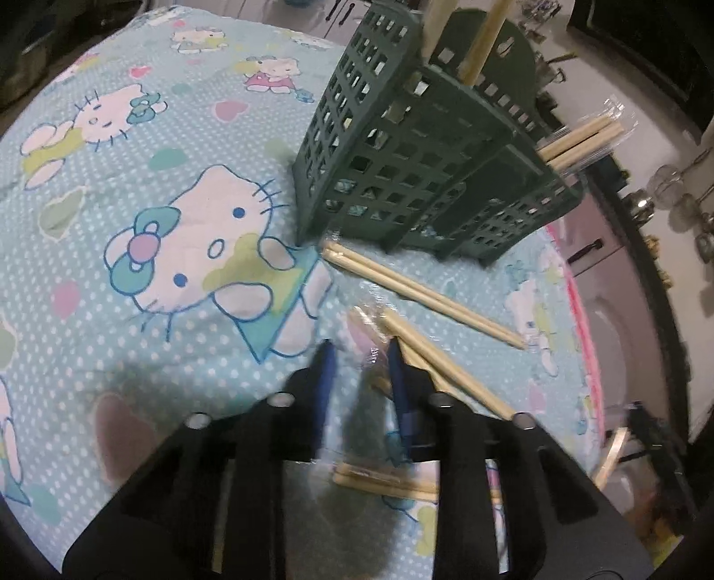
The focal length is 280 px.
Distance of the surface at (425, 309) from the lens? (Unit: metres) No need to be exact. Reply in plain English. From the lens, the surface at (425, 309) is about 0.16 m away.
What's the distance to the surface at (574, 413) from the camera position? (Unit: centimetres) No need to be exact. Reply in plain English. The camera is separated from the surface at (574, 413) by 21 cm.
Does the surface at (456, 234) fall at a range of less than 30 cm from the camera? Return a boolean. true
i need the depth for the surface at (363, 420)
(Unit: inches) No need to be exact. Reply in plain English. From where the picture was taken, the surface at (363, 420) is about 4 in away.
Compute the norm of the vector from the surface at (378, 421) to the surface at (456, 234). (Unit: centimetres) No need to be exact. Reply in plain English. The estimated distance from the surface at (456, 234) to the surface at (378, 421) is 13 cm.
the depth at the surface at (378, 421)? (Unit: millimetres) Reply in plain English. Relative to the camera, the surface at (378, 421) sits at a depth of 115 mm.
